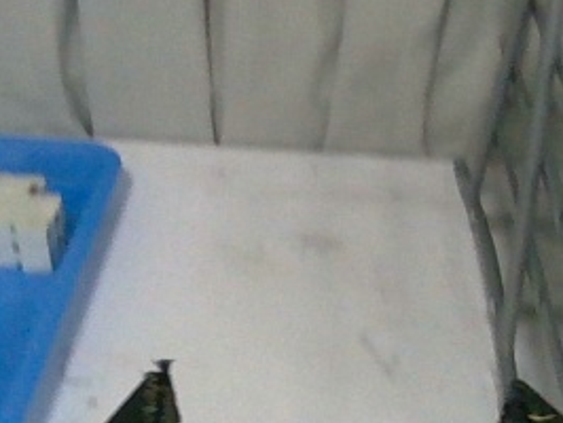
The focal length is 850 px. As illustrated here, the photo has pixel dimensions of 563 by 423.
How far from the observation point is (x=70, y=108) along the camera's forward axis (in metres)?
0.676

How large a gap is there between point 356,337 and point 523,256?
11.8cm

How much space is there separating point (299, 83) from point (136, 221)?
16.5cm

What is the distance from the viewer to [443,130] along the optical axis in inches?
26.76

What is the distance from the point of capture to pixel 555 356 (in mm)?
461

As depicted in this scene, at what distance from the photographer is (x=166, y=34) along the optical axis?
2.059 ft

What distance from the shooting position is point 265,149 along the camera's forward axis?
2.340 ft

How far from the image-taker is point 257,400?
508 mm

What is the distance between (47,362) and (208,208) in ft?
0.701

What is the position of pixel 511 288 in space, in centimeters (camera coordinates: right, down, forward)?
(14.3, 4.8, 53.4)

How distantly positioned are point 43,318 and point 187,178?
218mm

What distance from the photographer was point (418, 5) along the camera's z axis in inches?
23.53

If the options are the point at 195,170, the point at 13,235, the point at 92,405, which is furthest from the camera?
the point at 195,170

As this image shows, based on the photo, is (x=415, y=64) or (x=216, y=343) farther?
(x=415, y=64)

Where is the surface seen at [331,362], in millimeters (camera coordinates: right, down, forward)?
(31, 95, 536)

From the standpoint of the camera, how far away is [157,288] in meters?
0.584

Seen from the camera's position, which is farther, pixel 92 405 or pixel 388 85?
pixel 388 85

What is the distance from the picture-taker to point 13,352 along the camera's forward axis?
1.736 ft

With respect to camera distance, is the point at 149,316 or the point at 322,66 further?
the point at 322,66

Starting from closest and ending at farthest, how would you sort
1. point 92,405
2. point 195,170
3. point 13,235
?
point 92,405, point 13,235, point 195,170

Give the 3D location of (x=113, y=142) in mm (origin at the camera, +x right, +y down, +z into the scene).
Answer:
(-144, -59, 714)

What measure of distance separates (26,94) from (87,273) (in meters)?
0.172

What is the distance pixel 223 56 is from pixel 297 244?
15.4cm
